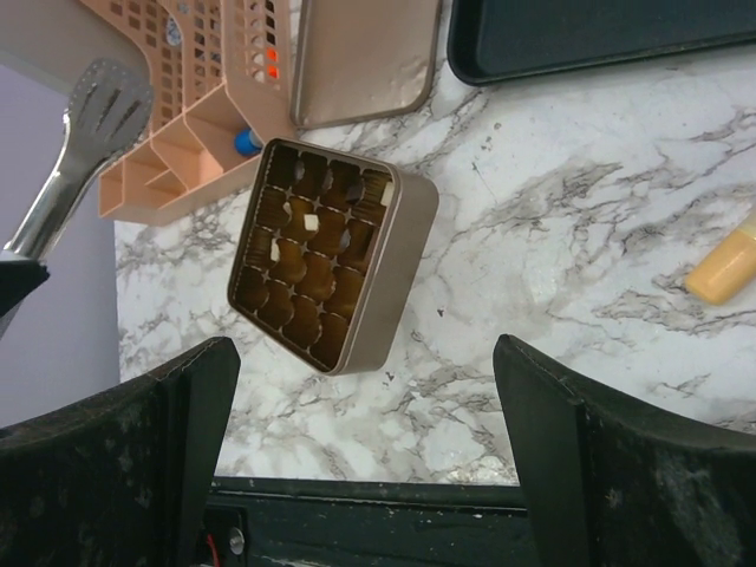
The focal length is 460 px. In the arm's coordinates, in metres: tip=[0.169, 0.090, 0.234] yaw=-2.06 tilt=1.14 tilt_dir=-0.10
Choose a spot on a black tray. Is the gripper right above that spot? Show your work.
Black tray: pixel (502, 40)
Going straight down, the gripper lands at: (581, 343)
Error right in the picture ≈ -0.040 m
Error up in the picture ≈ 0.239 m
Picture right, in the arm's axes = (cos(yaw), sin(yaw)) = (cos(-2.06), sin(-2.06)) = (-0.470, -0.883)
Picture up, in the arm's axes = (-sin(yaw), cos(yaw)) = (0.883, -0.470)
Move = error right × picture right + error up × picture up = -0.040 × (-0.470, -0.883) + 0.239 × (0.883, -0.470) = (0.230, -0.077) m
Goal = tip + move = (0.169, 0.090) + (0.230, -0.077) = (0.399, 0.013) m
Length of the move = √(0.230² + (-0.077)²) = 0.243 m
Lined up (within 0.02 m)? 0.243 ≥ 0.02, so no
